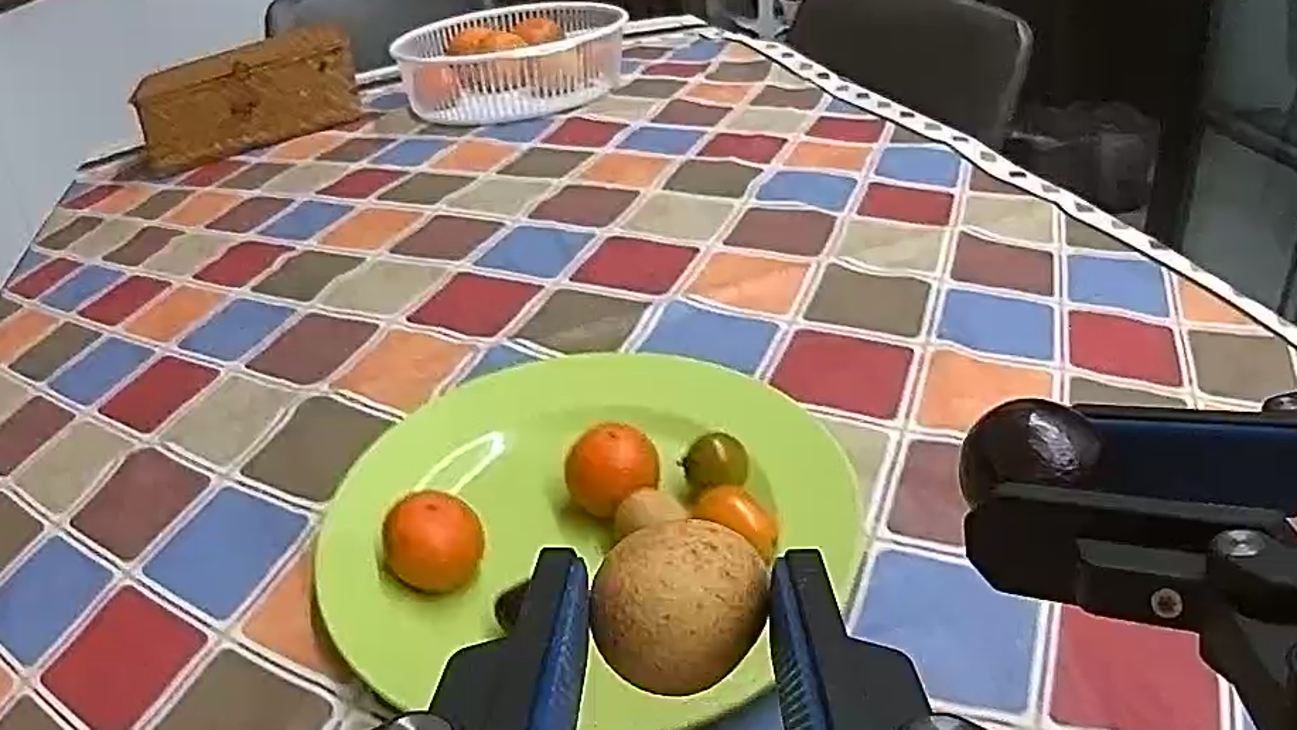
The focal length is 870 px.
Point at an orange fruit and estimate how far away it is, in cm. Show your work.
Position in the image: (432, 538)
Edges: (433, 491), (433, 592)
Size in the image = 592 - 491 = 101 px
Real size ≈ 3.9 cm
Depth = focal length × real size / size in the image = 870 × 3.9 / 101 = 33.6 cm
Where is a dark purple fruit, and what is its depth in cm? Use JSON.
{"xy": [1021, 442], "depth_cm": 13.9}
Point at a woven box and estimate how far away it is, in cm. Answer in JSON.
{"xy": [290, 84], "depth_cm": 85.0}
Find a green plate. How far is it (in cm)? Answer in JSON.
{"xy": [494, 442], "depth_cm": 39.6}
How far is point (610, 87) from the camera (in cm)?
90.7
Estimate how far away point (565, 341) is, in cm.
48.5
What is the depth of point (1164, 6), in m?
2.206
